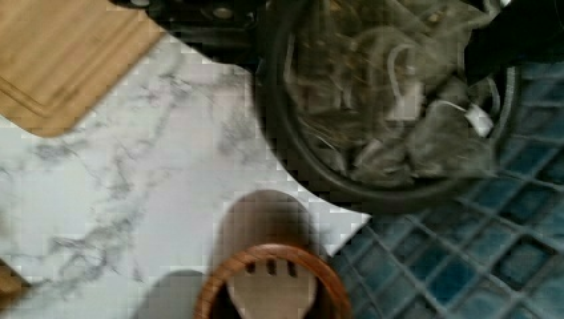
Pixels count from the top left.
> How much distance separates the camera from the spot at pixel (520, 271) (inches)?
About 9 inches
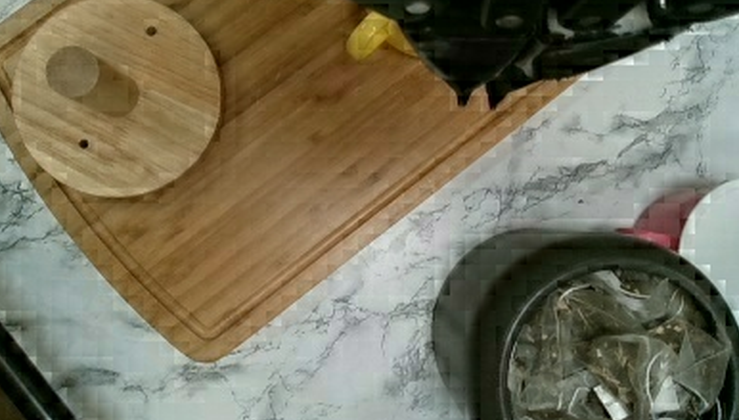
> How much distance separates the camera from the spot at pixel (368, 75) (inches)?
About 17 inches
